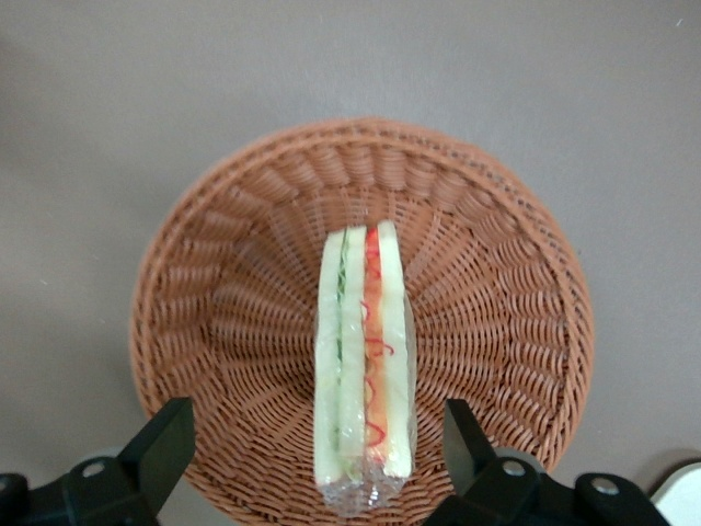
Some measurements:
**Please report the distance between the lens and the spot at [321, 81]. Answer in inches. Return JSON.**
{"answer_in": 11.6}

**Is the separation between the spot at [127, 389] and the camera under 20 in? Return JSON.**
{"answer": true}

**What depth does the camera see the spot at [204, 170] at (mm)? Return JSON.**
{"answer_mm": 308}

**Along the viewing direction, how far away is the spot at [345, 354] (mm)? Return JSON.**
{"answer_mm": 224}

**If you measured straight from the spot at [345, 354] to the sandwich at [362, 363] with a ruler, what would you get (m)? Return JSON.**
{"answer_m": 0.010}

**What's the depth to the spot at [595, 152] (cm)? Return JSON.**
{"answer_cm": 29.4}

